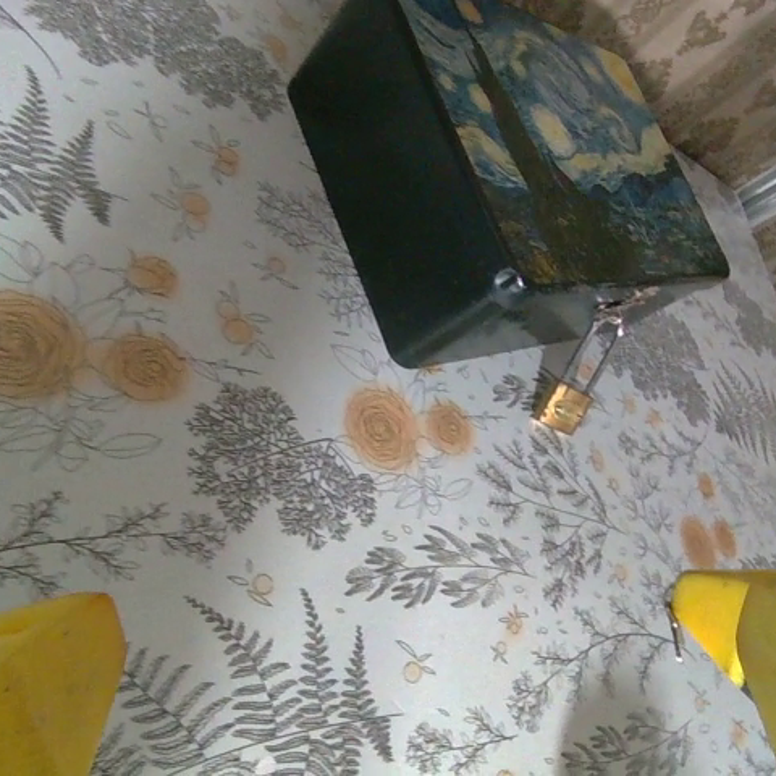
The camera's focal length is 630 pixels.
Query: lateral offset of the small brass padlock at 568,400 from the gripper fingers?
1) left by 8.2 centimeters 2) right by 8.2 centimeters
Result: 2
Query: lateral offset of the dark painted box at 510,162 from the gripper fingers?
1) left by 3.9 centimeters 2) right by 3.9 centimeters
Result: 2
Query: How much does the wrist need to advance for the fingertips to be even with the dark painted box at 510,162?
1) 45.3 centimeters 2) 22.9 centimeters
Result: 2
Query: How much does the wrist need to advance for the fingertips to be even with the small brass padlock at 568,400?
1) 12.3 centimeters 2) 24.8 centimeters
Result: 2
Query: How much up-down offset separates the dark painted box at 510,162 from the TCP's approach line in the tool frame?
1) down by 4.0 centimeters 2) up by 4.0 centimeters
Result: 2
